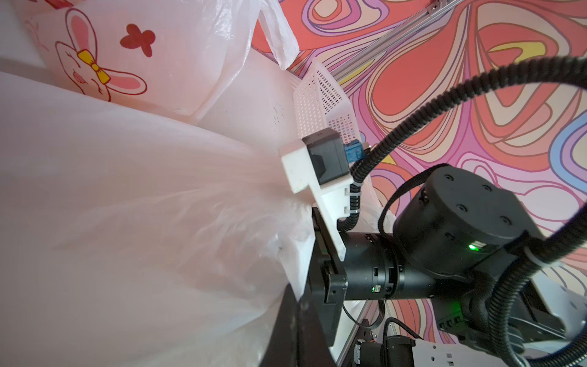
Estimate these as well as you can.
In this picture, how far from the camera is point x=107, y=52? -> Point x=107, y=52 sits about 17.9cm away.
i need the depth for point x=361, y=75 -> It's about 76.6cm away.
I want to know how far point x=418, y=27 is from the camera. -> Maybe 65.3cm.
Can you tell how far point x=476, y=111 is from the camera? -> 58.4cm, roughly.
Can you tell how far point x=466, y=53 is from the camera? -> Estimated at 59.7cm.
